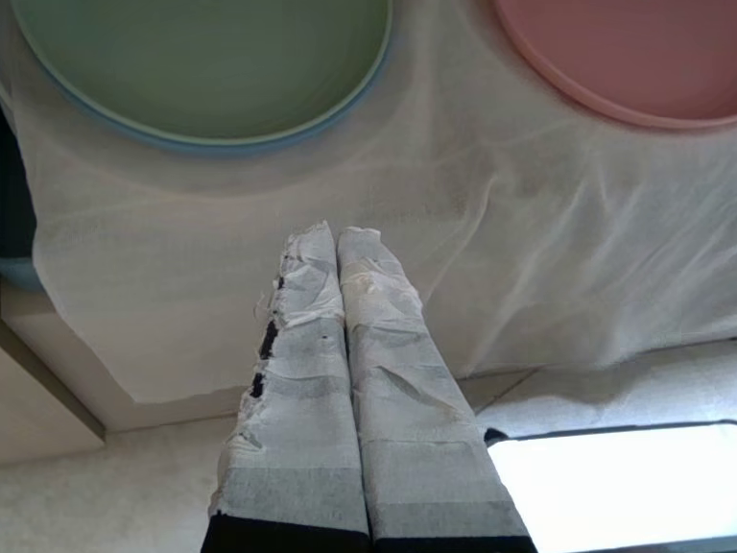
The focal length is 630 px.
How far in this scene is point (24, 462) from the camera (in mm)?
629

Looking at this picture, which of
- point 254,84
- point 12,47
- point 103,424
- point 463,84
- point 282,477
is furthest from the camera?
point 103,424

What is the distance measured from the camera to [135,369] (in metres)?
0.42

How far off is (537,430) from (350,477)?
77.5 cm

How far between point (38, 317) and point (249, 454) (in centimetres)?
27.6

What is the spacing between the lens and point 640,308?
50.4cm

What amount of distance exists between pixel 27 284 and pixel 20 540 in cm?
47.6

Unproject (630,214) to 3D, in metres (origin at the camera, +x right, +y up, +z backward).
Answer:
(0.154, 0.037, -0.395)

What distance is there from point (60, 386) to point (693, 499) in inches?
20.24

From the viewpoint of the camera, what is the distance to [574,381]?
2.770 feet

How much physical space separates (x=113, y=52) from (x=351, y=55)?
0.12m

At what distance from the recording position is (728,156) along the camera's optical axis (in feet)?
1.29

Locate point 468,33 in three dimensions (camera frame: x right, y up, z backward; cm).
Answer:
(5.6, 14.0, -37.1)

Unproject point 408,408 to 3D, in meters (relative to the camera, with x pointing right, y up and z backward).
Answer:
(0.005, -0.019, -0.091)

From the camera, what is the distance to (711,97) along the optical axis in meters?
0.40

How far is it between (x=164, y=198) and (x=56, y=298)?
0.07 metres

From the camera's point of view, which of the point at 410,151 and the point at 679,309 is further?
the point at 679,309

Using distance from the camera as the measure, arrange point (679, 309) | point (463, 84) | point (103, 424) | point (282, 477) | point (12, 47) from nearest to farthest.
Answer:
1. point (282, 477)
2. point (12, 47)
3. point (463, 84)
4. point (679, 309)
5. point (103, 424)

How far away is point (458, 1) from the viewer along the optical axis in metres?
0.37

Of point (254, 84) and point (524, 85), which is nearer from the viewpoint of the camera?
point (254, 84)

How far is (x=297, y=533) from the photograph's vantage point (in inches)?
2.86

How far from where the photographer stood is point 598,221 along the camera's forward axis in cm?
38.9

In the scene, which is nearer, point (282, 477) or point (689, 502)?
point (282, 477)
